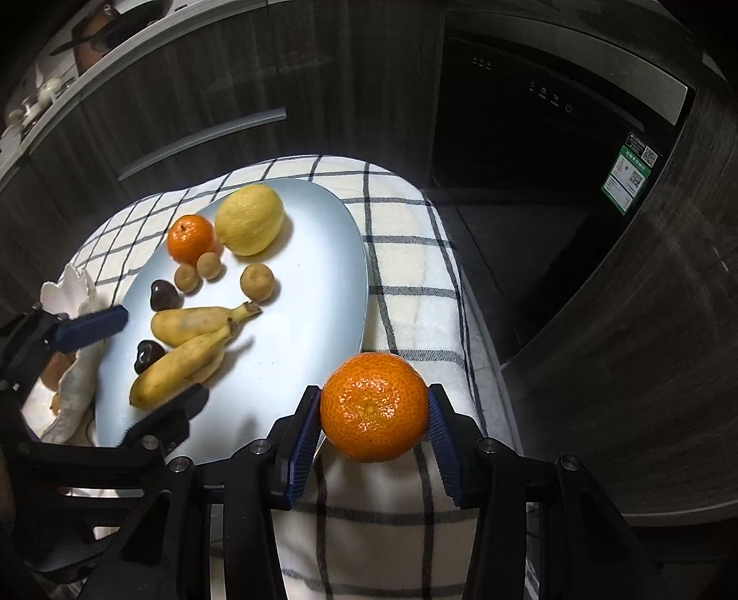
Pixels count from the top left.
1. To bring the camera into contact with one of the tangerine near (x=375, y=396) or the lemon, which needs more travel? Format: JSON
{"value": "the lemon"}
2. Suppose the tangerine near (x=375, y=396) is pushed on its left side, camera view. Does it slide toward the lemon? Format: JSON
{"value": "no"}
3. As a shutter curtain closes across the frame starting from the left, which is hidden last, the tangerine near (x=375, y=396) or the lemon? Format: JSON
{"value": "the tangerine"}
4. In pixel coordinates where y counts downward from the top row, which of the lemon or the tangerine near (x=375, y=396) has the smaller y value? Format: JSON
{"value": "the lemon"}
